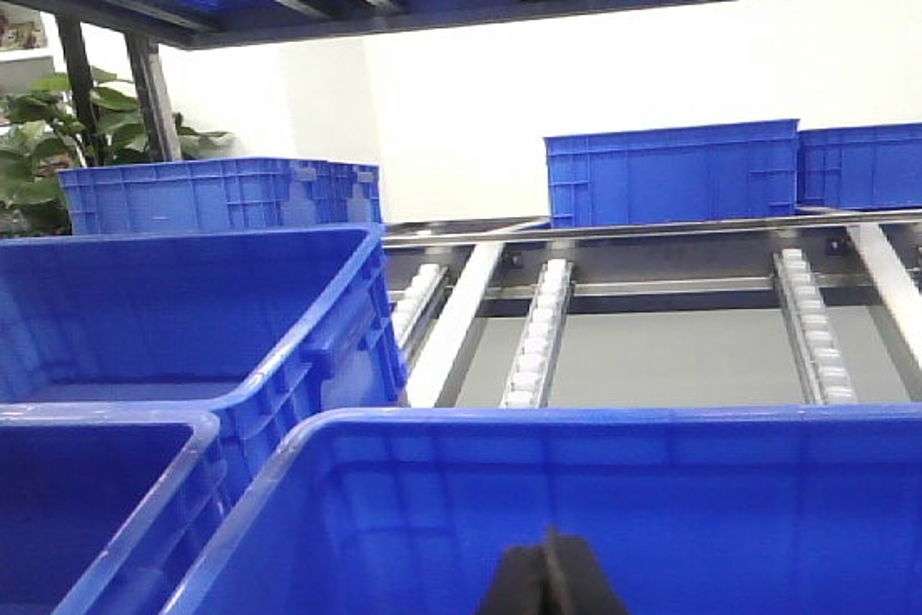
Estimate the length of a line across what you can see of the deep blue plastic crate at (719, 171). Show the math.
Actual span: about 42.4 cm
Opposite edges: (550, 182), (795, 167)
Span in the image = sqrt((795 - 550)^2 + (182 - 167)^2) = 245 px
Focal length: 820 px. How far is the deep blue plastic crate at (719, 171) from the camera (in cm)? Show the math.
Distance from the camera = focal length * actual span / span in the image = 820 * 42.4 / 245 = 141.9 cm
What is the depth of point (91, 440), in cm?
50.9
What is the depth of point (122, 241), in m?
0.812
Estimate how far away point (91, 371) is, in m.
0.896
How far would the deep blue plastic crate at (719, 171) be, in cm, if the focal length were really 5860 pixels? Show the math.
Distance from the camera = focal length * actual span / span in the image = 5860 * 42.4 / 245 = 1014.1 cm
